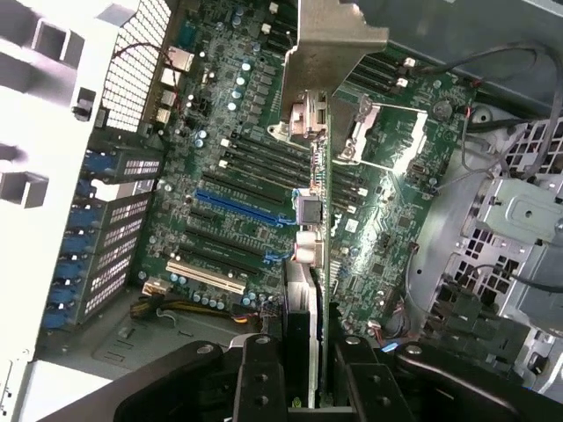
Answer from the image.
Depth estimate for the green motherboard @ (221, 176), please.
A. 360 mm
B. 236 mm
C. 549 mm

A

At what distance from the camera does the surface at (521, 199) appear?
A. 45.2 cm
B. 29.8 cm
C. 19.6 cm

B

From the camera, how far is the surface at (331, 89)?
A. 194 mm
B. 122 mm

B

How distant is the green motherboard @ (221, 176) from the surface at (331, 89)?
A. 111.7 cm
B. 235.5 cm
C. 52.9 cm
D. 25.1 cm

D

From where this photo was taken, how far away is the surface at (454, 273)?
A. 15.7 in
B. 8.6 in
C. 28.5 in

A

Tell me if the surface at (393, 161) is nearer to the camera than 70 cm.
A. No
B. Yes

B

